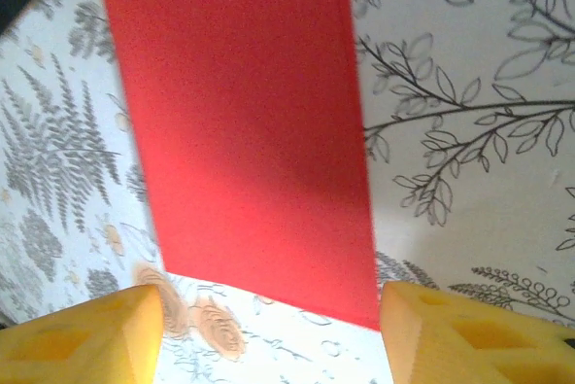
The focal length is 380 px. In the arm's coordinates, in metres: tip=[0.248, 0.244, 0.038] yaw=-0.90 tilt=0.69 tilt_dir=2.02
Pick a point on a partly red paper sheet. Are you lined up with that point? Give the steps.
Partly red paper sheet: pixel (230, 16)
Where the gripper would land if lowered vertically: (327, 256)
Gap right in the image ~ -0.032 m
Gap up in the image ~ 0.069 m
Image right, in the arm's axes = (cos(yaw), sin(yaw)) = (cos(-0.90), sin(-0.90)) = (0.622, -0.783)
Image up, in the arm's axes = (-sin(yaw), cos(yaw)) = (0.783, 0.622)
Move = gap right * image right + gap up * image up = -0.032 * (0.622, -0.783) + 0.069 * (0.783, 0.622) = (0.034, 0.068) m
New position = tip + move = (0.248, 0.244) + (0.034, 0.068) = (0.282, 0.312) m
Distance to move = sqrt(0.034**2 + 0.068**2) = 0.076 m
Lined up (within 0.02 m)? 0.076 >= 0.02, so no
